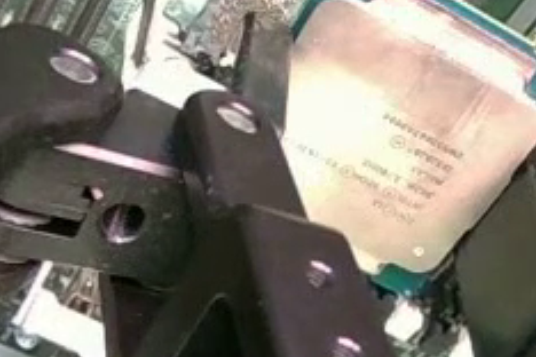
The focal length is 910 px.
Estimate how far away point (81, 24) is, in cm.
20.6
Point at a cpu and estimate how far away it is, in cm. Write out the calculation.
Location: (422, 145)
Opposite edges: (287, 58), (500, 188)
Span in the image = √((500 − 287)² + (188 − 58)²) = 250 px
True span ≈ 4.1 cm
Depth = focal length × true span / span in the image = 910 × 4.1 / 250 = 14.9 cm
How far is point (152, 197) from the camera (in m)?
0.103
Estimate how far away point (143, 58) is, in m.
0.209
